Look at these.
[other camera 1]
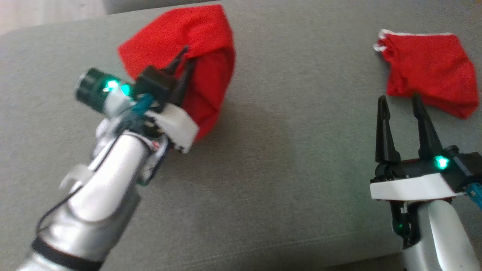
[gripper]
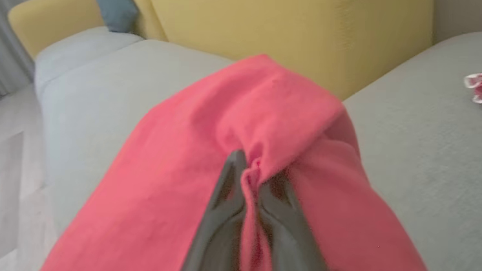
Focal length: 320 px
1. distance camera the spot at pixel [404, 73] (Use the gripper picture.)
approximately 53 cm
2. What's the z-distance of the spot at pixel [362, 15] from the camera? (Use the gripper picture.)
approximately 58 cm
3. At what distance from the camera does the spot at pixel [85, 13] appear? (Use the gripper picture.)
approximately 237 cm
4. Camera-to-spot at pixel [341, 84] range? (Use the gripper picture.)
approximately 67 cm
